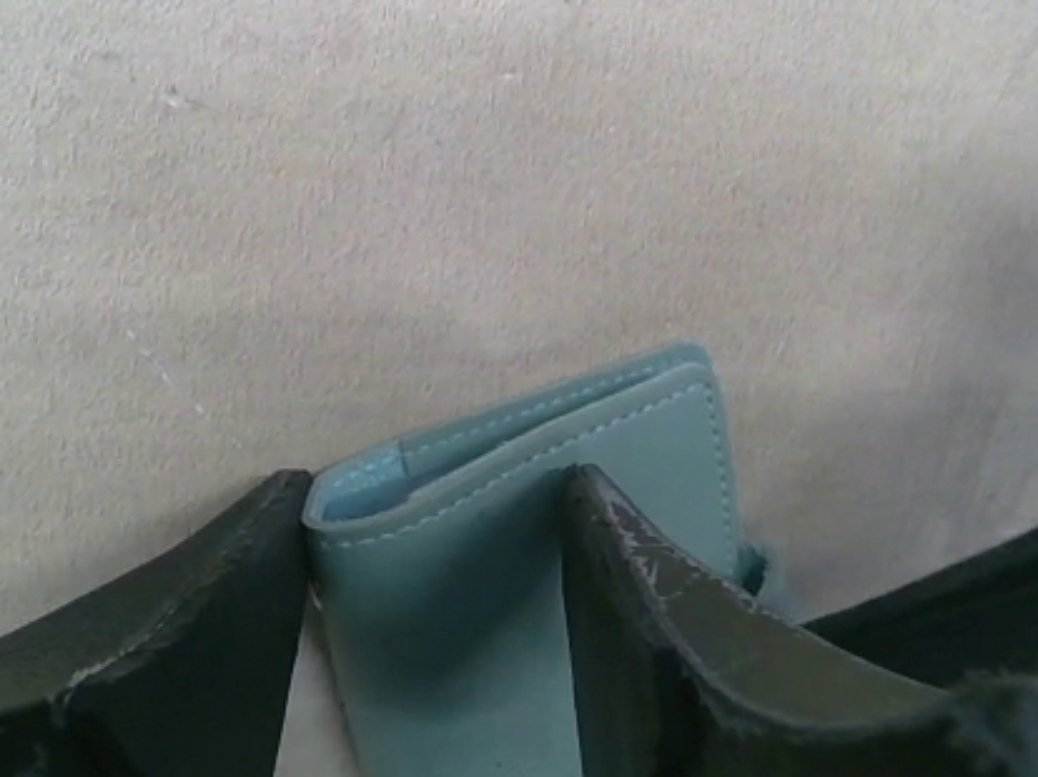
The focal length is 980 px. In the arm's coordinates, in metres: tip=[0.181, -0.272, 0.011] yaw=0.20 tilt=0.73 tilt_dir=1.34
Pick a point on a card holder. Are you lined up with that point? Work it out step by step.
Card holder: at (435, 530)
Going straight down, the gripper lands at: (430, 488)
Error right in the picture ≈ -0.003 m
Error up in the picture ≈ -0.001 m
Picture right, in the arm's axes = (cos(yaw), sin(yaw)) = (cos(0.20), sin(0.20)) = (0.980, 0.199)
Picture up, in the arm's axes = (-sin(yaw), cos(yaw)) = (-0.199, 0.980)
Move = error right × picture right + error up × picture up = -0.003 × (0.980, 0.199) + (-0.001) × (-0.199, 0.980) = (-0.003, -0.002) m
New position = tip + move = (0.181, -0.272) + (-0.003, -0.002) = (0.178, -0.274) m
Distance to move = √((-0.003)² + (-0.002)²) = 0.004 m
Lined up (within 0.02 m)? 0.004 < 0.02, so yes
